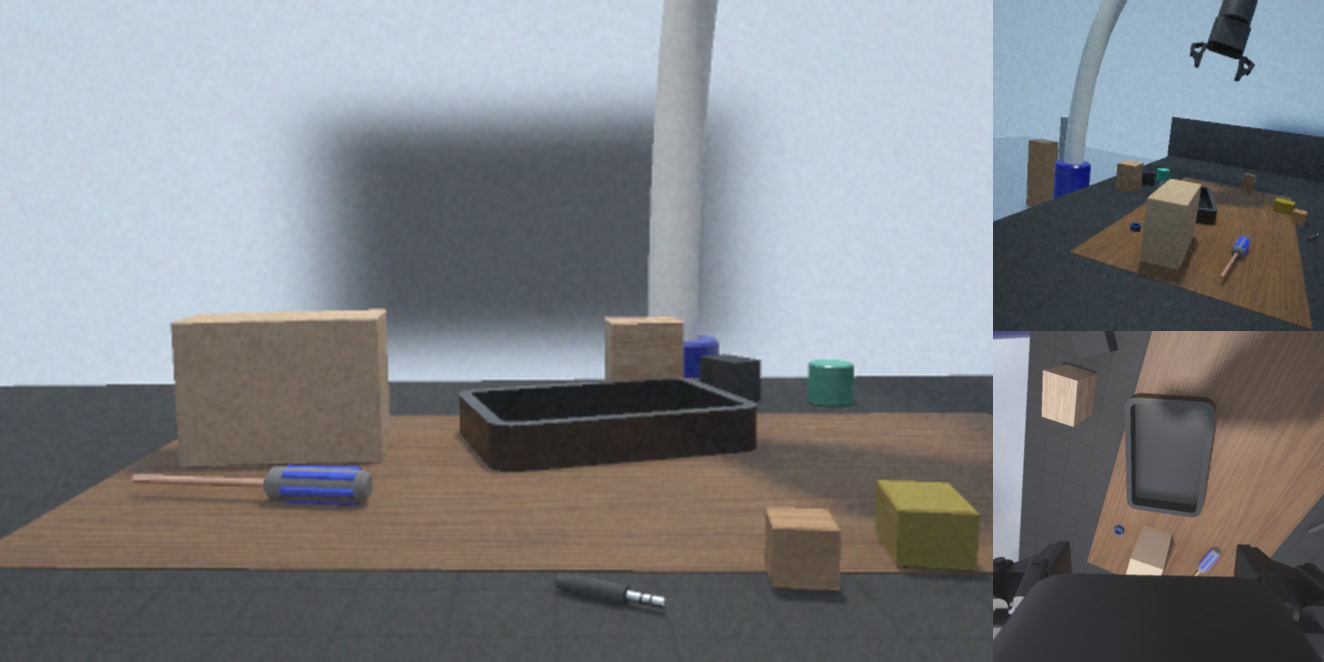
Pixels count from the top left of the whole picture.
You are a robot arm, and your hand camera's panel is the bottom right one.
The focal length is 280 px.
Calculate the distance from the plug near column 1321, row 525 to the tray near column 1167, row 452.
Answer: roughly 24cm
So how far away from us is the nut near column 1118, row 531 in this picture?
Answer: Looks like 48cm.
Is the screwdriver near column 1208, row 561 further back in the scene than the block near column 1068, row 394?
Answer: yes
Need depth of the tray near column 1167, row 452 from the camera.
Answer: I'd estimate 39cm.
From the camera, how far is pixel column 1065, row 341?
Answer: Its depth is about 34cm.
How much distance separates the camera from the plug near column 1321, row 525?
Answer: Its depth is about 40cm.
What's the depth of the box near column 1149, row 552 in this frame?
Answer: 41cm.
